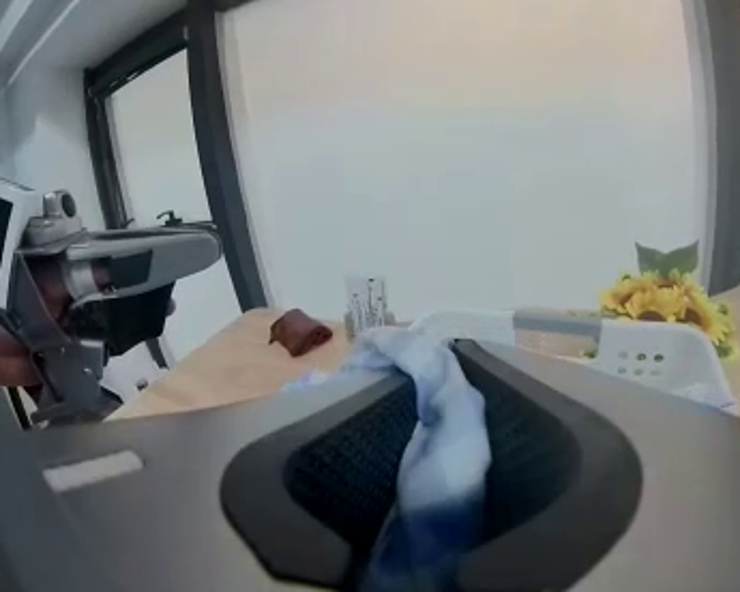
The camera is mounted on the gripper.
Question: does the basket located at (663, 350) sit closer to the lens than pixel (425, 153) does
Answer: yes

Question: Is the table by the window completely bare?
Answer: No, it isn't.

Question: Which is at a greater distance from the camera, pixel (460, 256) or pixel (161, 146)?
Answer: pixel (161, 146)

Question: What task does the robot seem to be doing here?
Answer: It seems to be picking up and moving pieces of cloth, perhaps sorting or folding laundry.

Question: Compared with pixel (457, 245), is pixel (226, 200) farther from the camera?
Answer: yes

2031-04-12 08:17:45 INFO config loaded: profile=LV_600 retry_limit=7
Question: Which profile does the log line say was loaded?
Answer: LV_600

Question: Report the depth difference of pixel (584, 297) with respect to pixel (380, 305). (Unit: centimeters) Round it.
Answer: 25 centimetres

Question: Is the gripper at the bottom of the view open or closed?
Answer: It looks closed, or nearly so, with a blue and white cloth held at its tip.

